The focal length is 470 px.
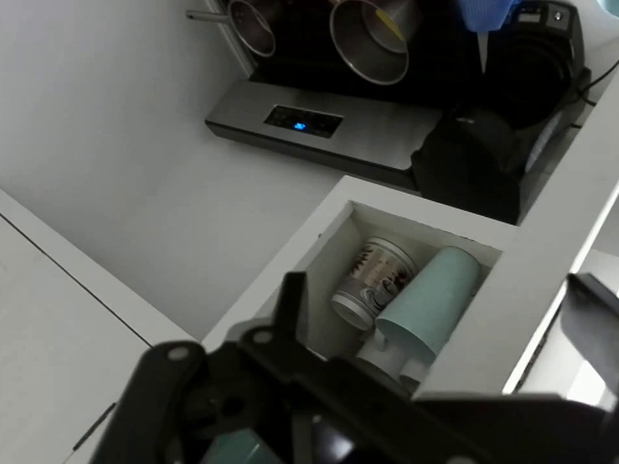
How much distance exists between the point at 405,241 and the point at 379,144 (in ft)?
1.372

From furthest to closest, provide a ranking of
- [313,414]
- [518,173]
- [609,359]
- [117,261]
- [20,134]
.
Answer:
[117,261] → [20,134] → [518,173] → [609,359] → [313,414]

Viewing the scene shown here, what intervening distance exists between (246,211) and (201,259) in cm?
16.9

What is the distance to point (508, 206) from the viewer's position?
0.764 meters

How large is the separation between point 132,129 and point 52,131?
20.4 centimetres

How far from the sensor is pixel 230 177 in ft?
4.525

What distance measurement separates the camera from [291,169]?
1272 millimetres

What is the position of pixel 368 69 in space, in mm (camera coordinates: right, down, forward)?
(131, -358, 1036)

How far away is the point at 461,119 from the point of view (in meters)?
0.726

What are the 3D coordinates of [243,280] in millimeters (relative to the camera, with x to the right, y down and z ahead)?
(-155, 114, 1137)

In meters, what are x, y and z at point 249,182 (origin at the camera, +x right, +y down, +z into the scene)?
(-0.164, -0.136, 1.325)

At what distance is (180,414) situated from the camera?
9.4 cm

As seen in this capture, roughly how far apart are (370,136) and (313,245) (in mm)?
485

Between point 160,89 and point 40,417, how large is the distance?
40.44 inches

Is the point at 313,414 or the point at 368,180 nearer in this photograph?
the point at 313,414

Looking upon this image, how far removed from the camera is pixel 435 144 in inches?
30.67

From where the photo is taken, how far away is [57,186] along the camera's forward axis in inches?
52.12

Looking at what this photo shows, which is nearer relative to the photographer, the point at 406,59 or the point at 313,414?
the point at 313,414

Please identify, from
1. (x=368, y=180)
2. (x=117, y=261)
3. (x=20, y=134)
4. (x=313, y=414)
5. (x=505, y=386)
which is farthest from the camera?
(x=117, y=261)

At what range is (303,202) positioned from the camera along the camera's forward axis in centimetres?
118.6

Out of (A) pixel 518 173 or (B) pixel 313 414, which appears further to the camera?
(A) pixel 518 173

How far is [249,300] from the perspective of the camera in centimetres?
60.4

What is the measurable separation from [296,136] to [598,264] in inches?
32.56
